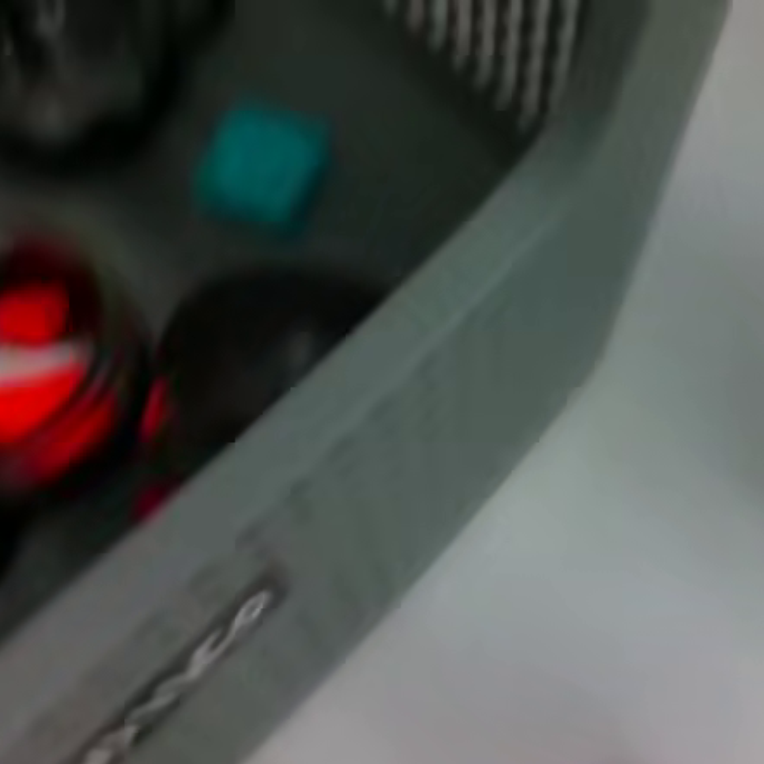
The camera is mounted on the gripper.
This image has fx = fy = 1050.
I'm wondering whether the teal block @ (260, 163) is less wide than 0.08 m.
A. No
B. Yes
B
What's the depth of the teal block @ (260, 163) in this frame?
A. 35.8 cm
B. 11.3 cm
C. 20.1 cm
A
